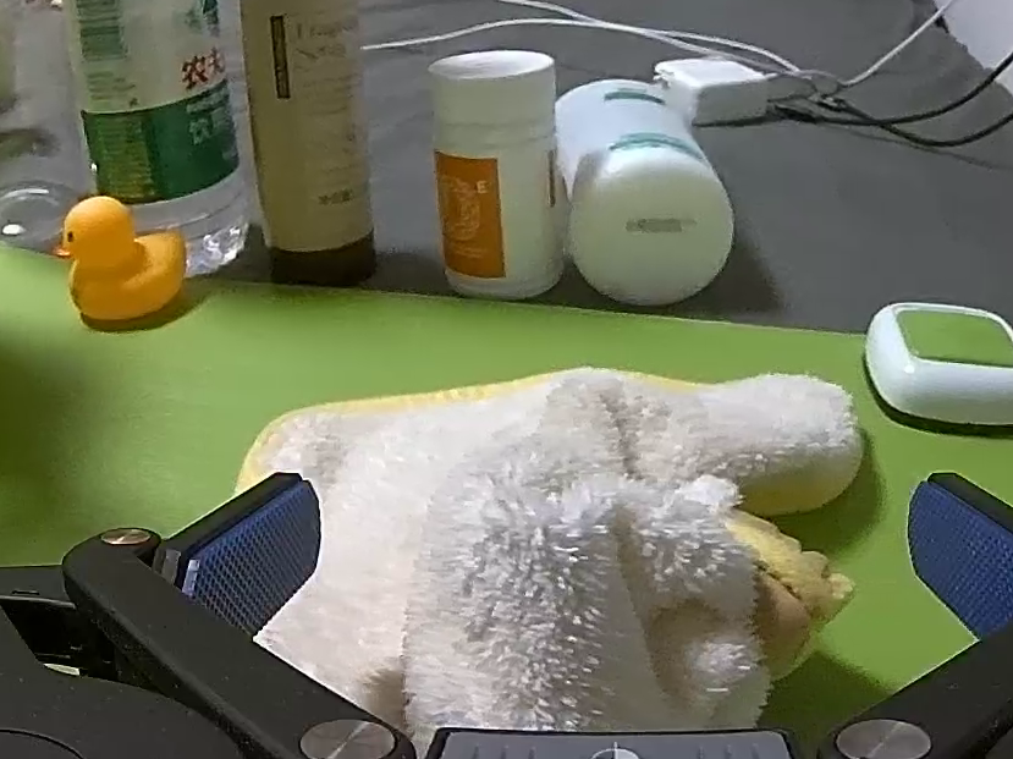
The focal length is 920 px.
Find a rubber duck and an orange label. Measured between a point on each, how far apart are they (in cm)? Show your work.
Rubber duck: at (124, 280), depth ≈ 28.3 cm
Orange label: at (469, 181), depth ≈ 30.5 cm
Difference across the image ≈ 12.5 cm
Depth difference = 30.5 - 28.3 = 2.2 cm
Straight-line distance = √(difference across the image² + depth difference²) = √(12.5² + 2.2²) = 12.7 cm
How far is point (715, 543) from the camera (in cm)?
14.5
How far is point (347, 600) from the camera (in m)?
0.158
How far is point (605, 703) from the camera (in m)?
0.125
